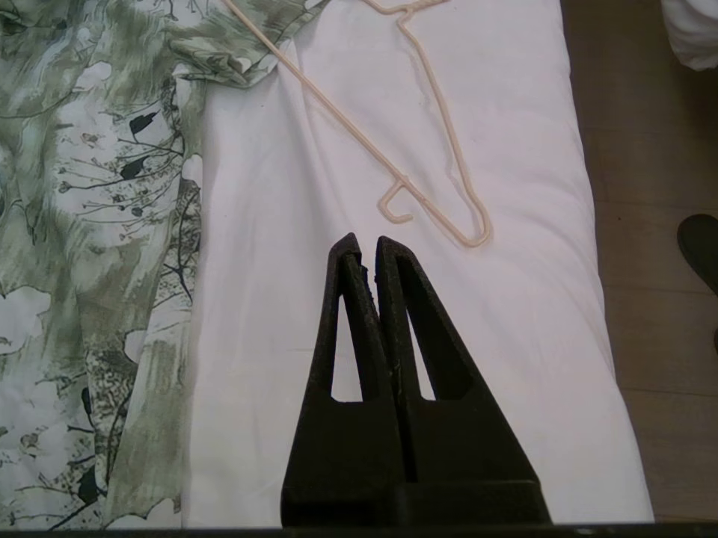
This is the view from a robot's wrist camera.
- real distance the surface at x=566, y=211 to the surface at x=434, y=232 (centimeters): 9.8
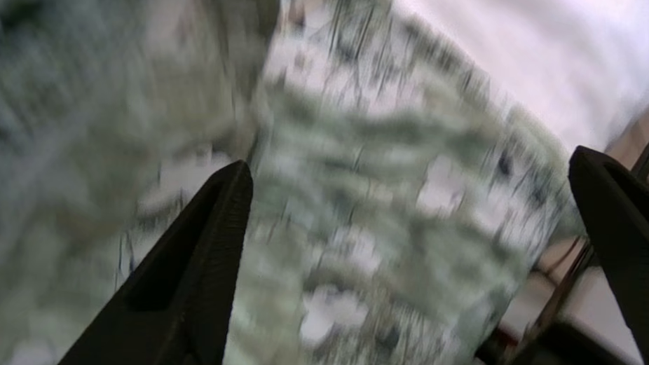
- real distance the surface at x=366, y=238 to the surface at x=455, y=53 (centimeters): 17.1
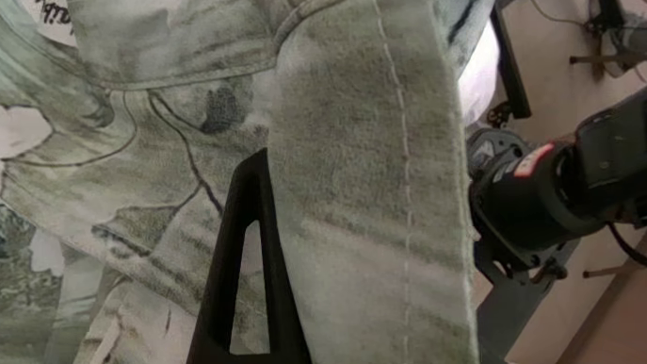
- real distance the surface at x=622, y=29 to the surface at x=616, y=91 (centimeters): 17.7
